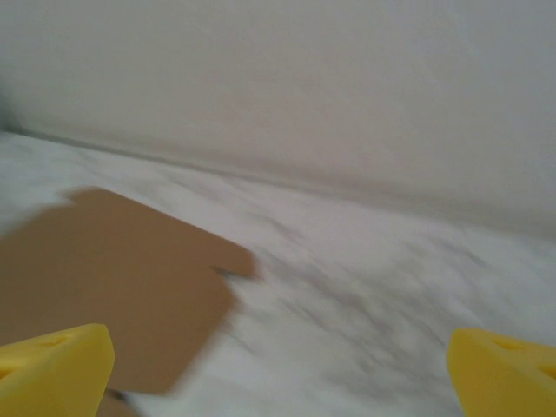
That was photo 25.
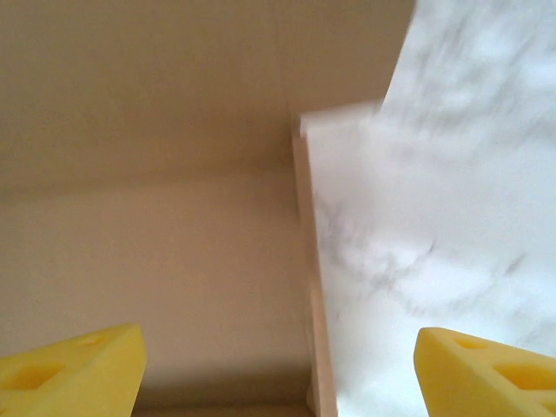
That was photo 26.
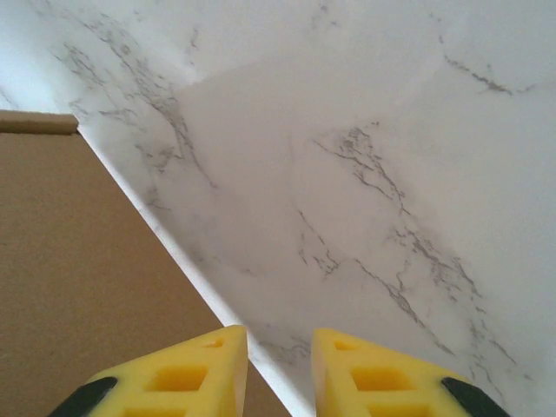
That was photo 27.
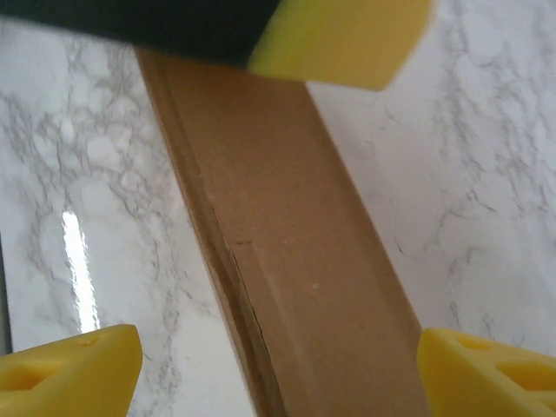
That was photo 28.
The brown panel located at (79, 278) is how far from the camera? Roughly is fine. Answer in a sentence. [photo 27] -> The distance from the camera to the brown panel located at (79, 278) is 12 centimeters.
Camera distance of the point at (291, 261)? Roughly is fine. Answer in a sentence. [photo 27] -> By my estimate, the point at (291, 261) is 14 centimeters from the camera.
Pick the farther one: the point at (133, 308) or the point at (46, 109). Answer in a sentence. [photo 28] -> Given the point at (133, 308) and the point at (46, 109), the farther one from the lens is the point at (46, 109).
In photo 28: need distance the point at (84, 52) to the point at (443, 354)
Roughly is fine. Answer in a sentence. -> In the real scene, the point at (84, 52) and the point at (443, 354) are separated by 37 centimeters, point to point.
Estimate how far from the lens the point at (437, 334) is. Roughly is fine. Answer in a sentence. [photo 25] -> The point at (437, 334) lies at roughly 35 centimeters from the camera.
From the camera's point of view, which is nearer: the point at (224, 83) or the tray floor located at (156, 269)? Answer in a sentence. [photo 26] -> Of the point at (224, 83) and the tray floor located at (156, 269), the one in front from the camera's view is the point at (224, 83).
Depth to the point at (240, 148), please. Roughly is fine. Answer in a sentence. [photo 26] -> Seen from the camera, the point at (240, 148) lies at a depth of 22 centimeters.
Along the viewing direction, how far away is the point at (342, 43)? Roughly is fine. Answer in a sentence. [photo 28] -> By my estimate, the point at (342, 43) is 4 centimeters from the camera.
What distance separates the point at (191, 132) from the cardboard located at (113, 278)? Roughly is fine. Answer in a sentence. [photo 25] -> The estimated distance from the cardboard located at (113, 278) to the point at (191, 132) is 27 centimeters.
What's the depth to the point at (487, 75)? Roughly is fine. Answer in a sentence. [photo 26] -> The point at (487, 75) sits 24 centimeters from the camera.
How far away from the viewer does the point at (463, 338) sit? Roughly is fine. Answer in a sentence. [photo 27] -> From the lens, the point at (463, 338) is about 12 centimeters away.
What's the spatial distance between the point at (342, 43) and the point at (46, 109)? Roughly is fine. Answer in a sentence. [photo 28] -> The distance from the point at (342, 43) to the point at (46, 109) is 33 centimeters.
